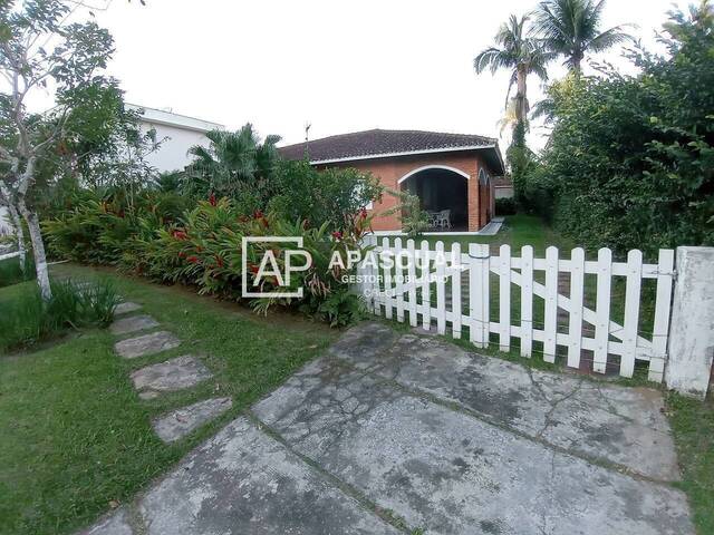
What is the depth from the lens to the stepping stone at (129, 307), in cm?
555.9
